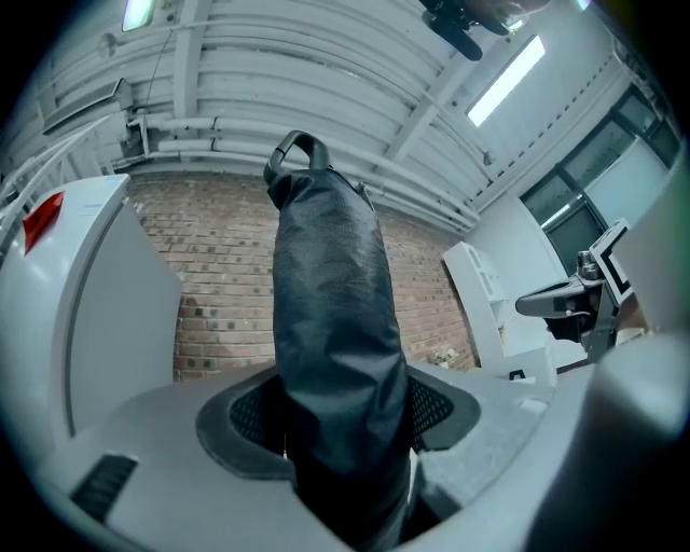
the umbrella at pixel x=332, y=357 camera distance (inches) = 2.9
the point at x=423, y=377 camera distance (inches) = 3.1
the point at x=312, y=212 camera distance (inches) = 3.6
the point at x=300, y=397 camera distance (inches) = 2.8
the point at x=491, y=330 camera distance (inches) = 43.2
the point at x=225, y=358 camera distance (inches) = 22.7
